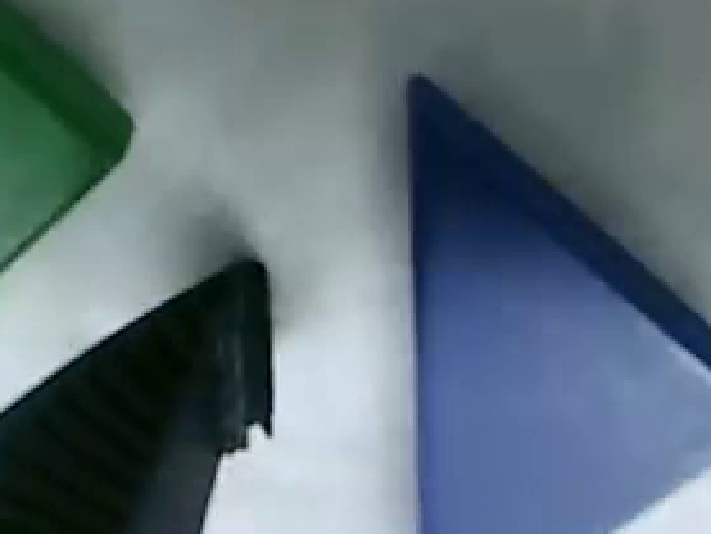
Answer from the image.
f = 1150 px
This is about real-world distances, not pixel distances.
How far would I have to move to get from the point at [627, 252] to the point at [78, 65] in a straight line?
~5.6 cm
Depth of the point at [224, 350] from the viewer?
~11.0 cm
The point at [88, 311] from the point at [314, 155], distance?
~2.8 cm
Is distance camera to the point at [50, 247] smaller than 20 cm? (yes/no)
yes
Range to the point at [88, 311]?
~11.5 cm
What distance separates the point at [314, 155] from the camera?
~10.7 cm
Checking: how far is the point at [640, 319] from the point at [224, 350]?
~3.9 cm
